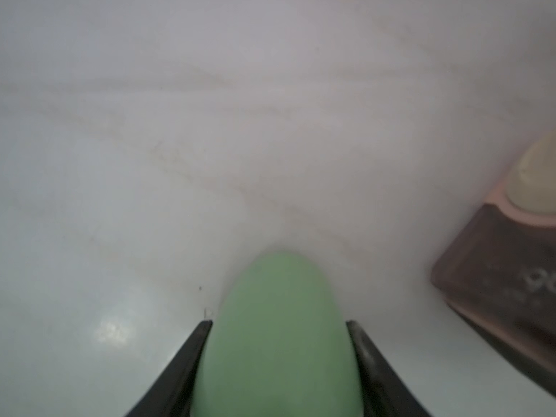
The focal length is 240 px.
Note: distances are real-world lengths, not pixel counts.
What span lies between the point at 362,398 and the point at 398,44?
127 mm

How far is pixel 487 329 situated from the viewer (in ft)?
0.268

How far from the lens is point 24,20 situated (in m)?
0.101

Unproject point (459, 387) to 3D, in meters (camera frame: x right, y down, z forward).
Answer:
(0.081, 0.074, 0.110)

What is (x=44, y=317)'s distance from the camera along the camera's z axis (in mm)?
107

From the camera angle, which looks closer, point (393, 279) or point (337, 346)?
point (337, 346)

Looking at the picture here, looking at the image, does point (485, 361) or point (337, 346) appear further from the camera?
point (485, 361)

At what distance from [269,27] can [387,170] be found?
7.7cm

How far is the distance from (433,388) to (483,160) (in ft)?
0.316

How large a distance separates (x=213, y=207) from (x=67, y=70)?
0.083 m

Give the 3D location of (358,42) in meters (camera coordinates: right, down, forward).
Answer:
(0.035, -0.067, 0.103)

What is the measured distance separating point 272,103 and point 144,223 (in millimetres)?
74

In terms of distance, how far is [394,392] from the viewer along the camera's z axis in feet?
0.209

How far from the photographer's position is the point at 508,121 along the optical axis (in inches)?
4.14

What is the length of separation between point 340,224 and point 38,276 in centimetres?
13.3

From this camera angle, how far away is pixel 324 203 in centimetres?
10.5

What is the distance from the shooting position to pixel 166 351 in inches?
4.25

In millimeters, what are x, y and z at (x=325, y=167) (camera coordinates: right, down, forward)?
(20, -17, 104)

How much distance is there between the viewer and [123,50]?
10.2cm

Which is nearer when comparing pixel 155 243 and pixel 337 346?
pixel 337 346

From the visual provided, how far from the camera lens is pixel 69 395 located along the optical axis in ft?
0.356
